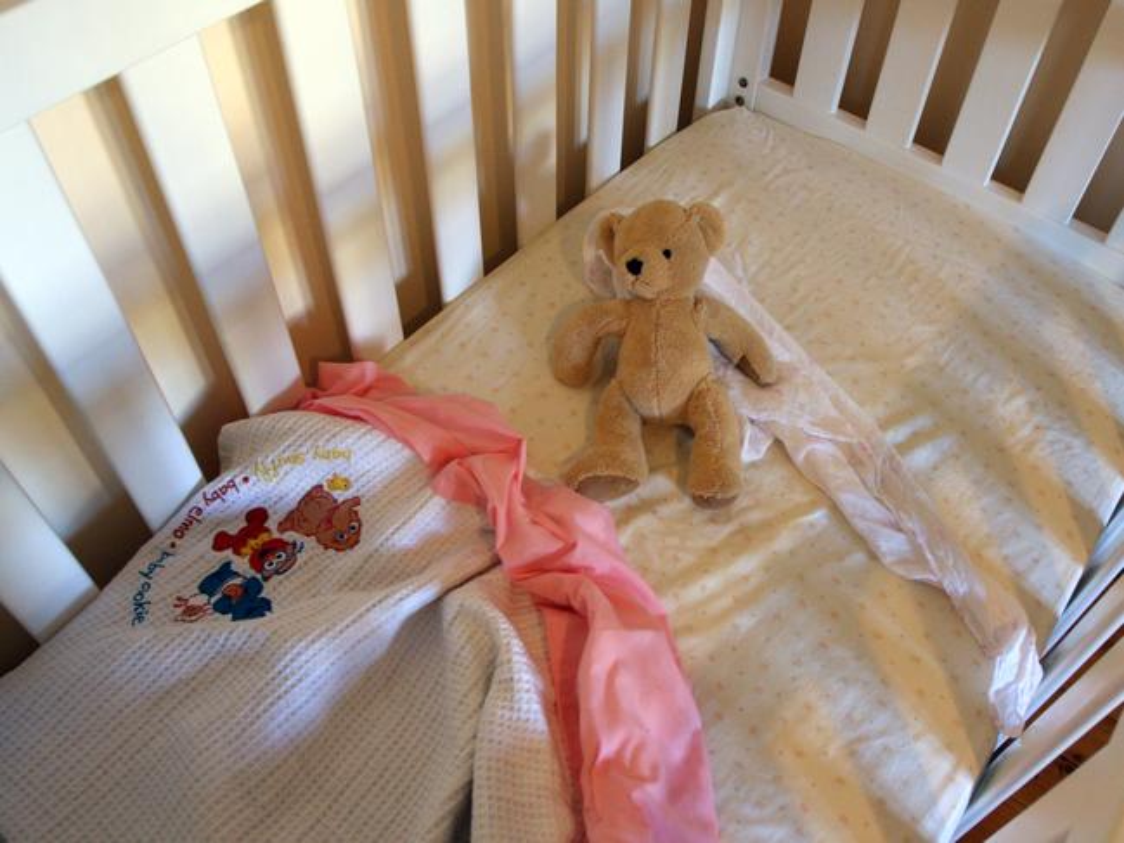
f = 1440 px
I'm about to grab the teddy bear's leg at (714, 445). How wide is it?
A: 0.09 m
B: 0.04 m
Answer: B
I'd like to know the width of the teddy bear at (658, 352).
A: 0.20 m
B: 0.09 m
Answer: A
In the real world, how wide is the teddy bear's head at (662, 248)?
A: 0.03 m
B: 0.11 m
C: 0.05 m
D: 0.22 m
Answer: B
